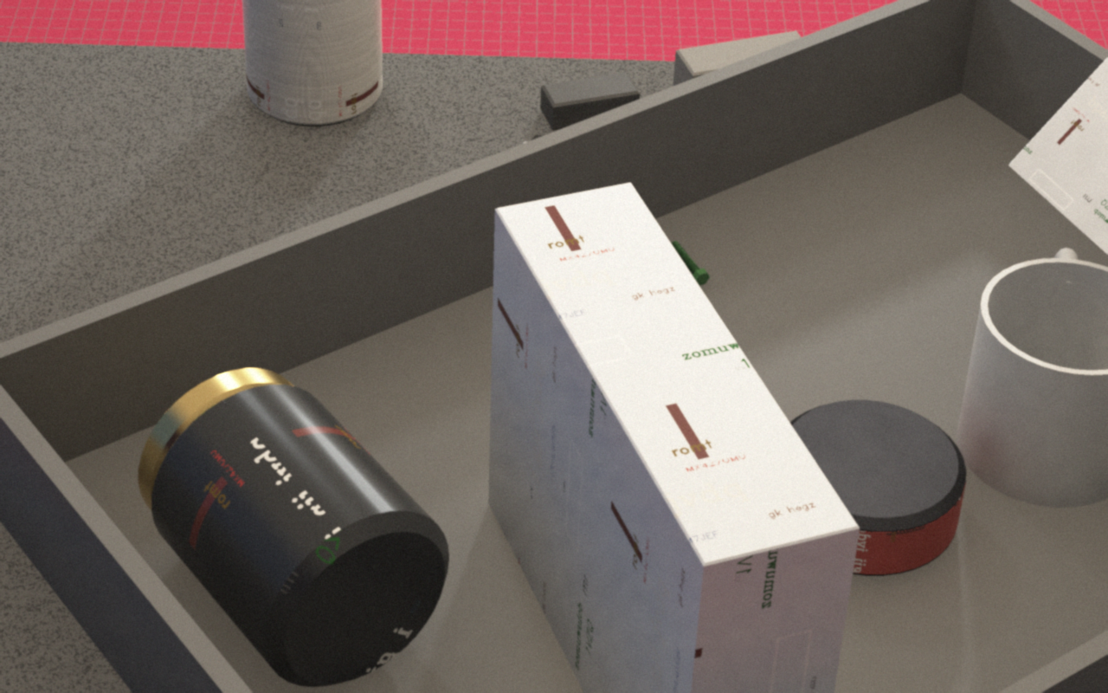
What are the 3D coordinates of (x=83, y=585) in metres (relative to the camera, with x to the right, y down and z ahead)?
(-0.194, 0.098, 1.010)

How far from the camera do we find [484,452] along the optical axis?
1123mm

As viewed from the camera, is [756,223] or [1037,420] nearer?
[1037,420]

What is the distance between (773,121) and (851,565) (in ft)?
1.50

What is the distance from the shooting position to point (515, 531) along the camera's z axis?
106.2 cm

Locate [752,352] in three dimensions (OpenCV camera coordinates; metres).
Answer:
(0.096, 0.003, 1.185)

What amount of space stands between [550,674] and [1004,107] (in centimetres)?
48.5

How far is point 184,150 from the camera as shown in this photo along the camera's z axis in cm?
130.4

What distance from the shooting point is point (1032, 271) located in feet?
3.67

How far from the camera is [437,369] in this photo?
116.8 cm

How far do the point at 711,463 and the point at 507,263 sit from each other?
0.15 meters

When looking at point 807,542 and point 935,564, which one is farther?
point 935,564

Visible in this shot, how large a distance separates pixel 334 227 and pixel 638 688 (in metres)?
0.30

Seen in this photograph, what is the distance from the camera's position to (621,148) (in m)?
1.22

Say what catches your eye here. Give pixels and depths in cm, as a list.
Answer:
- box (653, 467): 87.5 cm
- mug (1033, 402): 107.5 cm

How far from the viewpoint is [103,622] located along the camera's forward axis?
1.01 metres

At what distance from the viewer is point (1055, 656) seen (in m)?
1.04

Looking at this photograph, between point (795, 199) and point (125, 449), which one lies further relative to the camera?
point (795, 199)
